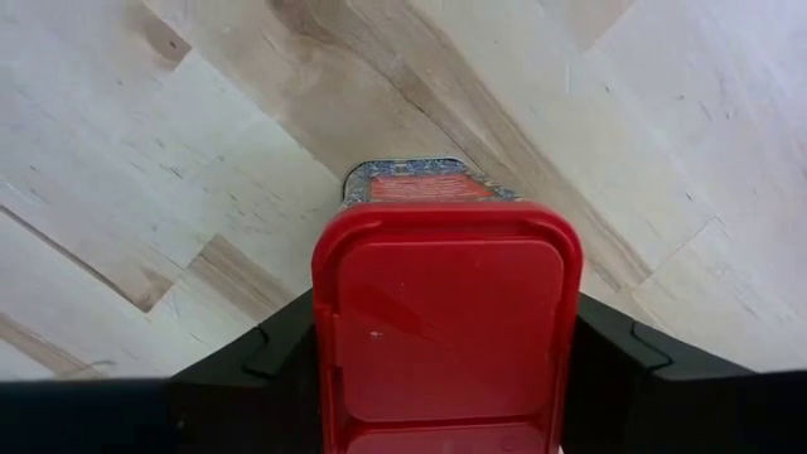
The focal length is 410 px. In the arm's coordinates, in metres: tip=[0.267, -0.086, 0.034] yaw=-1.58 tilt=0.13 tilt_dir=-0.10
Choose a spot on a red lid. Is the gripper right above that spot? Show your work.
Red lid: at (444, 315)
Going straight down, the gripper lands at: (441, 293)
Gap right in the picture ≈ -0.003 m
Gap up in the picture ≈ 0.011 m (measured parallel to the ground, though from here the point appears below the landing spot)
Picture right, in the arm's axes = (cos(yaw), sin(yaw)) = (cos(-1.58), sin(-1.58)) = (-0.009, -1.000)
Picture up, in the arm's axes = (-sin(yaw), cos(yaw)) = (1.000, -0.009)
Move = gap right * picture right + gap up * picture up = -0.003 * (-0.009, -1.000) + 0.011 * (1.000, -0.009) = (0.011, 0.003) m
Target = tip + move = (0.267, -0.086) + (0.011, 0.003) = (0.278, -0.083) m
Length of the move = sqrt(0.011^2 + 0.003^2) = 0.011 m
Lined up (within 0.02 m)? 0.011 < 0.02, so yes
